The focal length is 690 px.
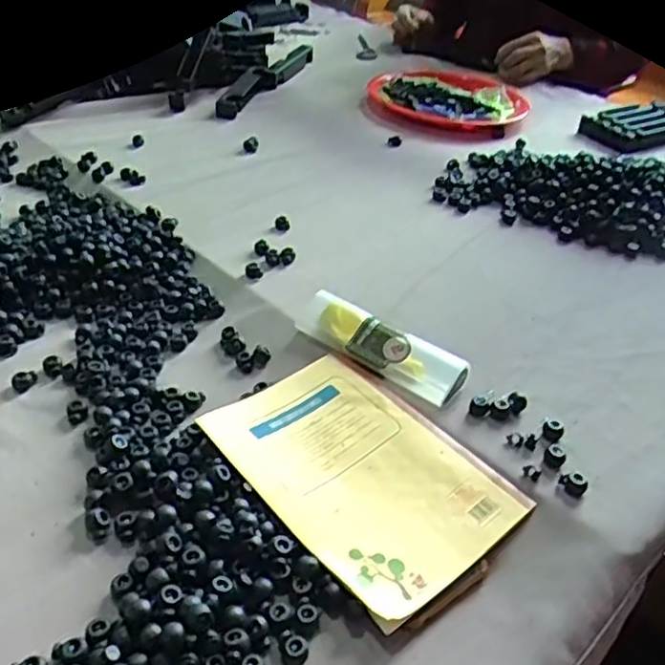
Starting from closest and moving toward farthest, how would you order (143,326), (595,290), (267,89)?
(143,326)
(595,290)
(267,89)

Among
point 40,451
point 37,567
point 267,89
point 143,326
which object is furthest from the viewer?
point 267,89

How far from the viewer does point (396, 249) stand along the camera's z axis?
29.17 inches

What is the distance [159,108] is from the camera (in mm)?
1068

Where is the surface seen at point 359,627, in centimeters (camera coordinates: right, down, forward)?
(1.6, 17.5, 40.9)

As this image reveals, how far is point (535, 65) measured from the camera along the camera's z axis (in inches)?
50.79

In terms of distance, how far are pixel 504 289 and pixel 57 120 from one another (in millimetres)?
709

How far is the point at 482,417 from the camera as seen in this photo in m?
0.538

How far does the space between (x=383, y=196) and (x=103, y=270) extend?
1.215ft

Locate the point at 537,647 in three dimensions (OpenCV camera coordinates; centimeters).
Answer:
(12.1, 18.6, 40.6)

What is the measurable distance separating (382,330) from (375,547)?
204 mm

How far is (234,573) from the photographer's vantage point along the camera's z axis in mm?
422

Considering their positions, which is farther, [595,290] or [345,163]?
[345,163]

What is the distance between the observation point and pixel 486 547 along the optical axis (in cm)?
44.2

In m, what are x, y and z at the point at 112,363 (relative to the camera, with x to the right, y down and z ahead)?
(-0.186, 0.026, 0.580)

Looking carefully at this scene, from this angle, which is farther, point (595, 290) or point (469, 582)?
point (595, 290)

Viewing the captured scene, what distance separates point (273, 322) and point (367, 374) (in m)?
0.114

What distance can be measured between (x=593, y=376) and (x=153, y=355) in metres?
0.387

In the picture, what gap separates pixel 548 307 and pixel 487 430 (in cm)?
19.8

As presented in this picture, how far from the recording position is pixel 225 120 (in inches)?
42.19

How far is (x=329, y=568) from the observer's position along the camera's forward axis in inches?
16.79

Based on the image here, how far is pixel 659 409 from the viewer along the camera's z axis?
56.4 cm
